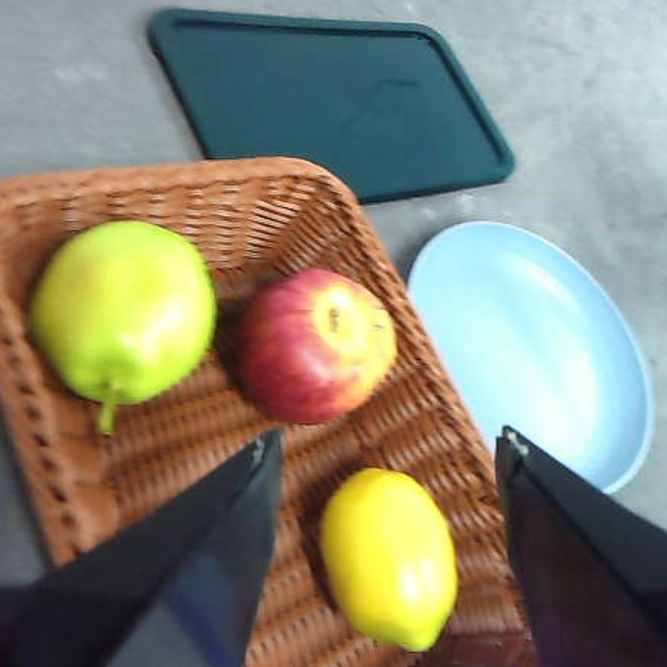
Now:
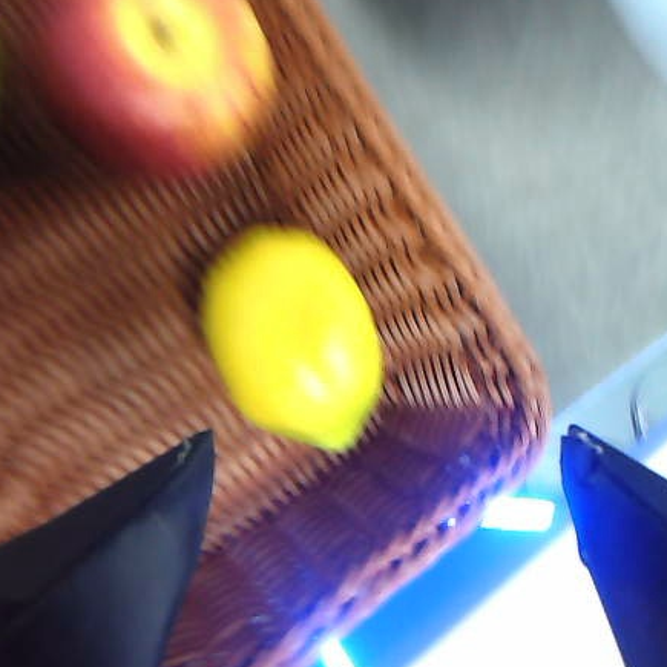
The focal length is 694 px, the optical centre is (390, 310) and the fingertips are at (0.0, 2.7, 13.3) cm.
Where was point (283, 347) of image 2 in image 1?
[395, 553]
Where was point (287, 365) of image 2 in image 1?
[394, 567]
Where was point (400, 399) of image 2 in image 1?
[453, 625]
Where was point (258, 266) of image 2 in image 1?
[377, 490]
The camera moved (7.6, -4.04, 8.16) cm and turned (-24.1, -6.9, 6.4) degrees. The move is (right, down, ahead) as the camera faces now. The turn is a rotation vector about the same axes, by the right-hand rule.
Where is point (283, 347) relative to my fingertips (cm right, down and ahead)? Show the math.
Same point in image 1: (395, 553)
Lens distortion: small
Corrected for the turn = (395, 553) rotated by (24.1, 6.9, -6.4) degrees = (488, 246)
Parallax in x = 488 − 283 = 205 px
Pixels from centre = 488 − 390 = 98 px
Depth = (focal length × move right − pixels from centre × move ahead) ÷ parallax = (694 × 7.6 − 98 × 8.16) ÷ 205 = (5274.4 − 799.68) ÷ 205 = 4474.72 ÷ 205 = 21.8 cm
Right of the camera = (x − centre x) × depth ÷ focal length = (283 − 390) × 21.8 ÷ 694 = -3.4 cm
Down from the camera = (y − centre y) × depth ÷ focal length = (347 − 310) × 21.8 ÷ 694 = 1.2 cm
From the fingertips = (right, down, depth) − fingertips = (-3.4, 1.2, 21.8) − (0.0, 2.7, 13.3) = (-3.4, -1.5, 8.5) cm
Would closing now pinch that exact spot? no
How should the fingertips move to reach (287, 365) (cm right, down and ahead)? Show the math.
Same point in image 1: (394, 567)
Lens distortion: small
Corrected for the turn = (394, 567) rotated by (24.1, 6.9, -6.4) degrees = (488, 259)
Parallax in x = 488 − 287 = 201 px
Pixels from centre = 488 − 390 = 98 px
Depth = (focal length × move right − pixels from centre × move ahead) ÷ parallax = (694 × 7.6 − 98 × 8.16) ÷ 201 = (5274.4 − 799.68) ÷ 201 = 4474.72 ÷ 201 = 22.3 cm
Right of the camera = (x − centre x) × depth ÷ focal length = (287 − 390) × 22.3 ÷ 694 = -3.3 cm
Down from the camera = (y − centre y) × depth ÷ focal length = (365 − 310) × 22.3 ÷ 694 = 1.8 cm
From the fingertips = (right, down, depth) − fingertips = (-3.3, 1.8, 22.3) − (0.0, 2.7, 13.3) = (-3.3, -0.9, 9.0) cm
Would closing now pinch that exact spot? no
